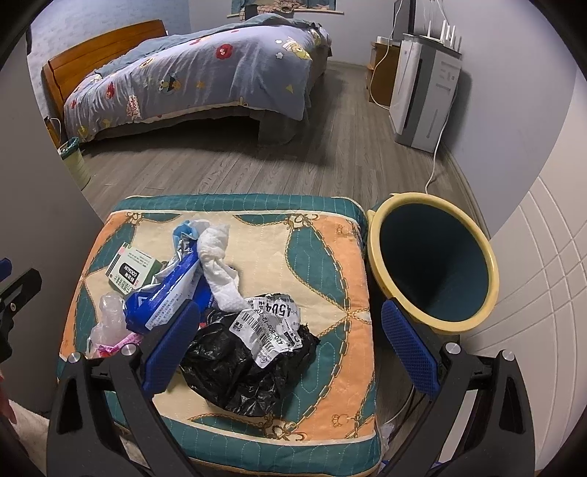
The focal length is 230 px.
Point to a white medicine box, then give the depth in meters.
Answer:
[130, 270], 0.274 meters

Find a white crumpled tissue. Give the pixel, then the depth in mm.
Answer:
[220, 264], 249 mm

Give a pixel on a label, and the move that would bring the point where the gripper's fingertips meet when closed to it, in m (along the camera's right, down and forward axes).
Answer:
[264, 335], offset (-0.028, 0.060, 0.085)

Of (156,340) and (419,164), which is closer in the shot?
(156,340)

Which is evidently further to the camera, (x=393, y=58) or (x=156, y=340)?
(x=393, y=58)

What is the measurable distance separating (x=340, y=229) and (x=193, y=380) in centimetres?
28.7

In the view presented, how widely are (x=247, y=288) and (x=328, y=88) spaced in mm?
1884

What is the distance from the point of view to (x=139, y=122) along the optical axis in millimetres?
947

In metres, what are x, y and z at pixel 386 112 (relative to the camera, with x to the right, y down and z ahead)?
(0.669, -0.887, 1.287)

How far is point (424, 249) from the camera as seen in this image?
1.437ft

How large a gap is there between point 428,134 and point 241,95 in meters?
0.91

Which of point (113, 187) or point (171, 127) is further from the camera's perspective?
point (171, 127)

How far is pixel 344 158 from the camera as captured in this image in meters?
0.89

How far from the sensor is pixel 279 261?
1.058ft

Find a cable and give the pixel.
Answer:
(434, 158)

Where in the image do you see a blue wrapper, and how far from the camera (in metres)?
(165,294), 0.213 metres

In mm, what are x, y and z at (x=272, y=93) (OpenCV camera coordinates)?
(-68, -548, 710)

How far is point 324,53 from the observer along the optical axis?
1488 millimetres

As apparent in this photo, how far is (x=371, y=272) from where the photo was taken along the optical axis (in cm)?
32.0

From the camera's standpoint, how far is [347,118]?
1.16 metres

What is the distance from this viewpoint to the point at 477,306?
0.26 m

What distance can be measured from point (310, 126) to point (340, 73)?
5.560 feet
